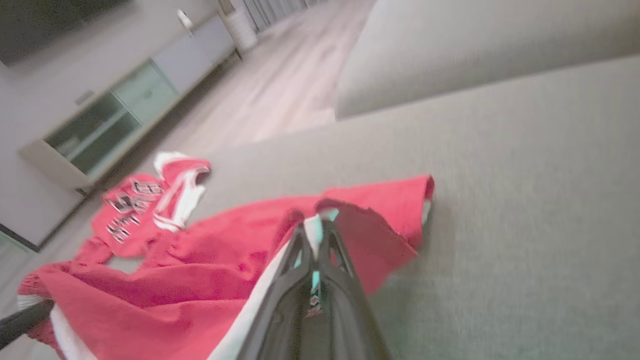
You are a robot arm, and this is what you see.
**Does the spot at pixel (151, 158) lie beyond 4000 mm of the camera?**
No.

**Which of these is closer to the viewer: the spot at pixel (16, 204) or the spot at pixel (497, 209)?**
spot at pixel (497, 209)

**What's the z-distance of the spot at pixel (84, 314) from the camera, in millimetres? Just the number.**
170

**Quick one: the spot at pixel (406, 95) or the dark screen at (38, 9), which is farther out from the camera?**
dark screen at (38, 9)

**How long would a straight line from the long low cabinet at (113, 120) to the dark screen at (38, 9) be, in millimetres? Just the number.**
846

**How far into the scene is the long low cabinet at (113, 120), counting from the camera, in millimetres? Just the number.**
1961

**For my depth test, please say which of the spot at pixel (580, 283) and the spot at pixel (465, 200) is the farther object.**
spot at pixel (465, 200)

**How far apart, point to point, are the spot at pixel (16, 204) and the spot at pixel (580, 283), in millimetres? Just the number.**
2537

